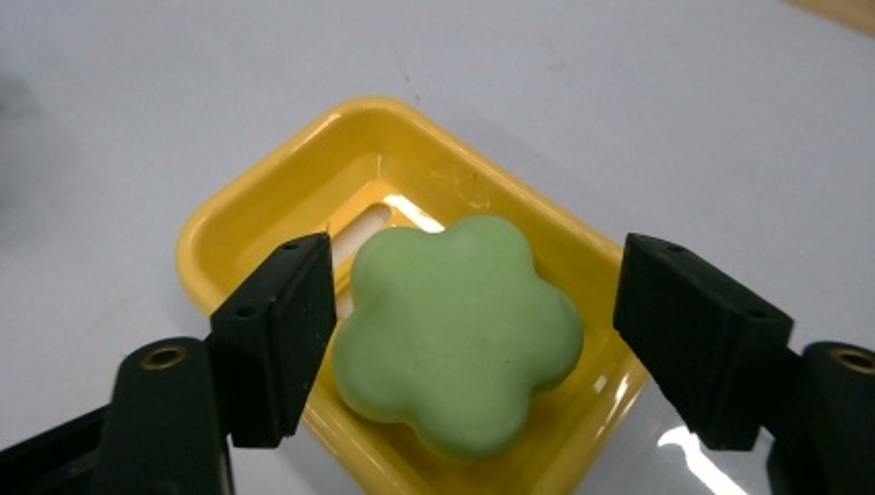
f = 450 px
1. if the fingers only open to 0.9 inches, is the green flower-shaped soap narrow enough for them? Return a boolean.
False
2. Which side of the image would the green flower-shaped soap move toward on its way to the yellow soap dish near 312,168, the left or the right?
Left
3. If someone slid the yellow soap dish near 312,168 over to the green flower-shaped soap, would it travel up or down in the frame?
Down
